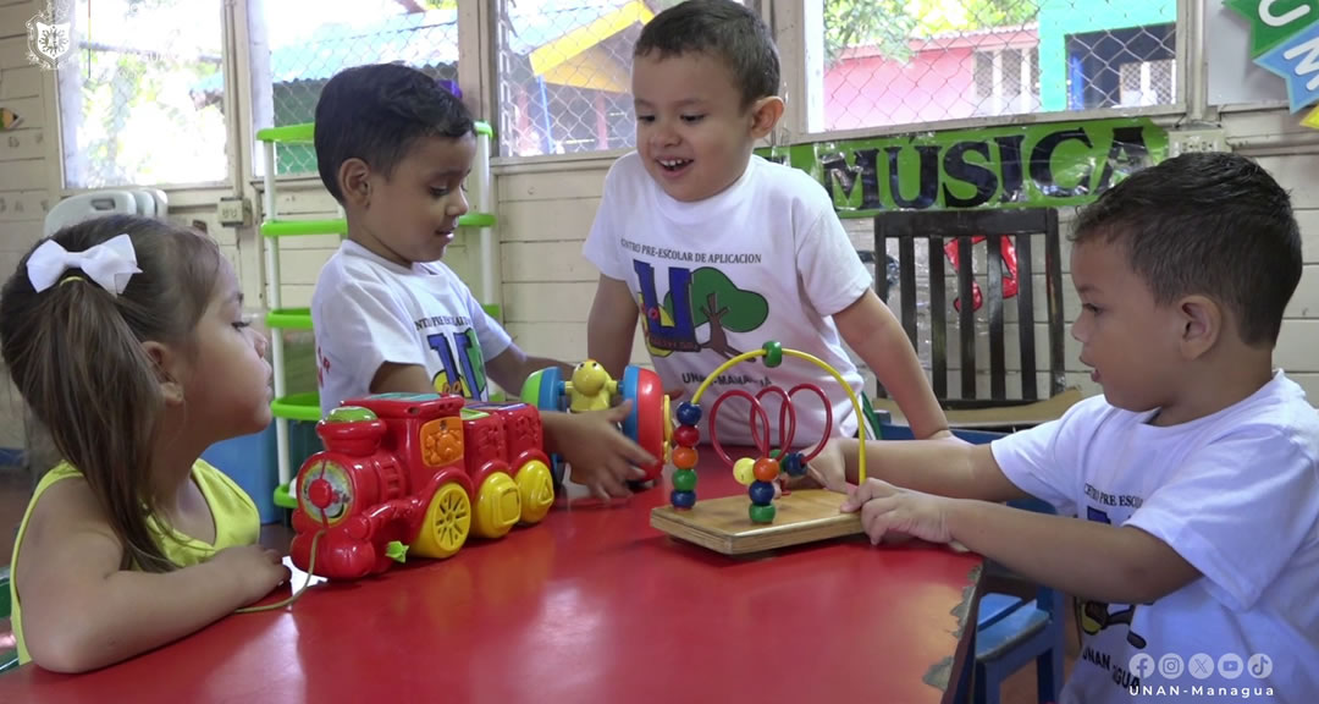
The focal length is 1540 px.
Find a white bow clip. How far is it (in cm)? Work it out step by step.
Pixel: (88, 262)
Endpoints: (28, 265), (136, 262)
Size in the image = √((136 − 28)² + (265 − 262)²) = 108 px
Physical size ≈ 7.9 cm
Depth = focal length × physical size ÷ size in the image = 1540 × 7.9 ÷ 108 = 112.6 cm
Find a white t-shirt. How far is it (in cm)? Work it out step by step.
Pixel: (737, 290)
Endpoints: (614, 163), (855, 432)
Size in the image = √((855 − 614)² + (432 − 163)²) = 361 px
Physical size ≈ 38.5 cm
Depth = focal length × physical size ÷ size in the image = 1540 × 38.5 ÷ 361 = 164.2 cm
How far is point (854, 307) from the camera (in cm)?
162.7
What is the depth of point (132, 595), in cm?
98.6
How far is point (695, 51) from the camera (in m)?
1.627
